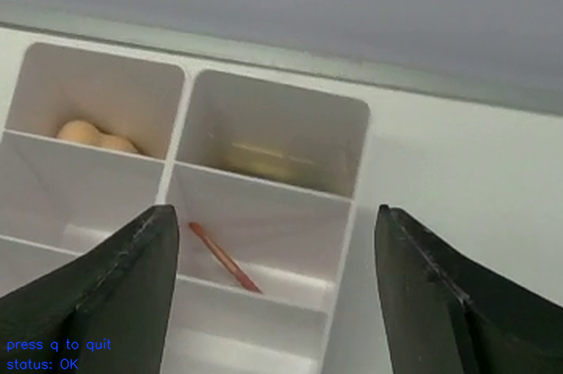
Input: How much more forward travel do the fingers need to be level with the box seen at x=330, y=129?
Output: roughly 15.3 cm
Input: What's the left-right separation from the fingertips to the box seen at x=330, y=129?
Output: 3.1 cm to the right
